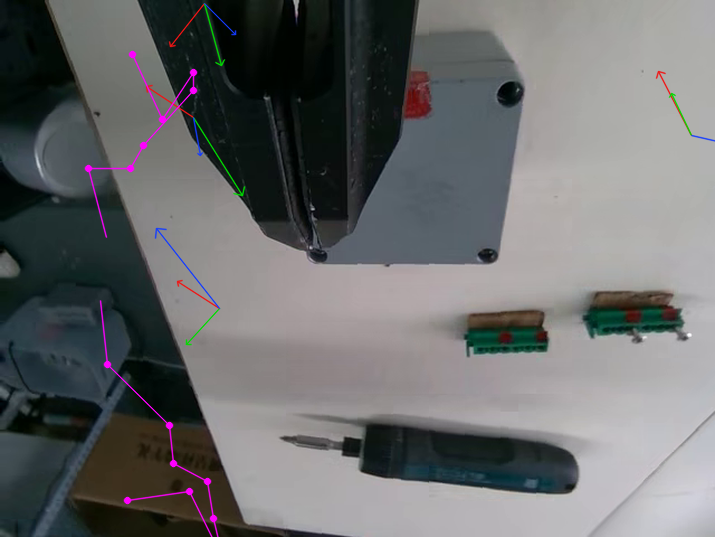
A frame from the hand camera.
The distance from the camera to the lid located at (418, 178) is 15 centimeters.
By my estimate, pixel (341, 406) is 35 centimeters from the camera.
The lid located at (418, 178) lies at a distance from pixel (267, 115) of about 10 centimeters.
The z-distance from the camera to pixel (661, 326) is 25 centimeters.
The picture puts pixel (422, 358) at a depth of 30 centimeters.
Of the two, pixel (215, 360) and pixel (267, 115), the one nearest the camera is pixel (267, 115).
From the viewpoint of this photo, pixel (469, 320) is 27 centimeters away.
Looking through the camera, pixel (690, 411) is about 31 centimeters away.
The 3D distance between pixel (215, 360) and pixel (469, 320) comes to 19 centimeters.
